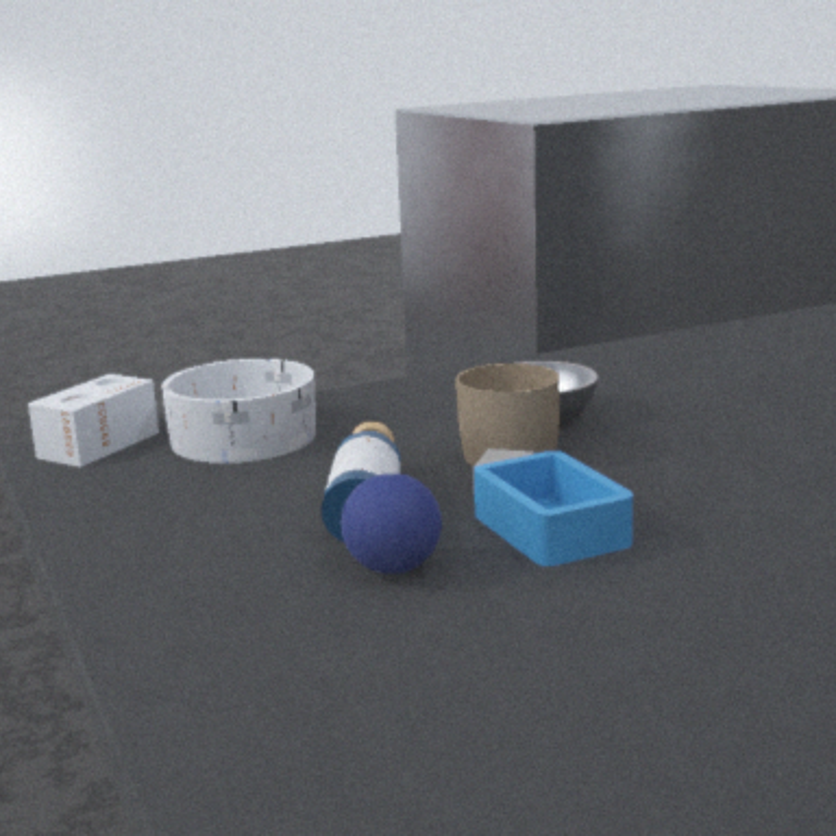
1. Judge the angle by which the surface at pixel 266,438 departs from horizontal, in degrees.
87°
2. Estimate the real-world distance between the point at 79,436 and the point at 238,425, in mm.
118 millimeters
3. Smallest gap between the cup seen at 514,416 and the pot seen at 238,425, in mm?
117 millimeters
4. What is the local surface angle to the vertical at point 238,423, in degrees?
2°
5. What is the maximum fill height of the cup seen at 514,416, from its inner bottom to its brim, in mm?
52 millimeters
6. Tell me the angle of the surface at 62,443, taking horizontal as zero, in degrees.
90°
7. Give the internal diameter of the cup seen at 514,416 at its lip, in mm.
69 millimeters
